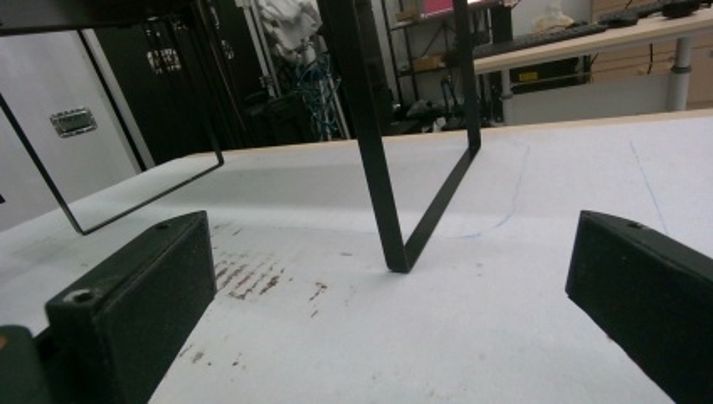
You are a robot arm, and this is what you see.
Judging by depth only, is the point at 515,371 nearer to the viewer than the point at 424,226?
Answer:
yes
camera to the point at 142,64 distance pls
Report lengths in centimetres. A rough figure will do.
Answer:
181 centimeters
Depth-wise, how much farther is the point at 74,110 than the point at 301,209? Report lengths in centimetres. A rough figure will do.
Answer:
130 centimeters
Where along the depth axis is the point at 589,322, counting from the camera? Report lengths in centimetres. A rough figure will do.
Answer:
14 centimeters
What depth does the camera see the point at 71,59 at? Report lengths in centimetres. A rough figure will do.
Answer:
160 centimeters
